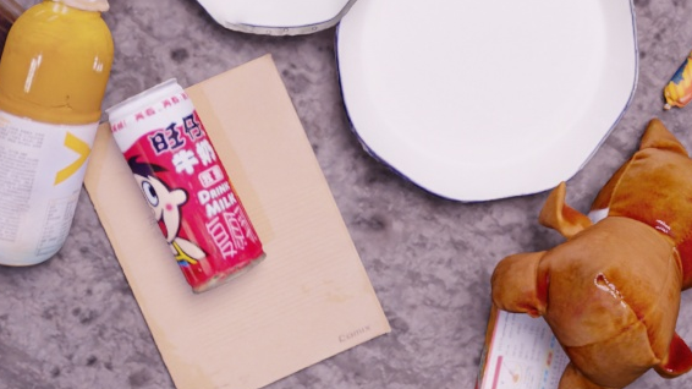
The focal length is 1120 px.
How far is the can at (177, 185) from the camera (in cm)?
73.1
